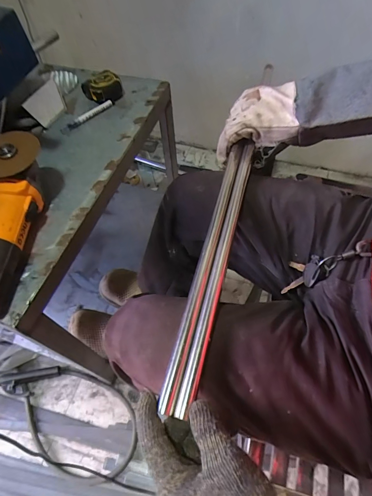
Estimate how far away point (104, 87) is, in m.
0.666
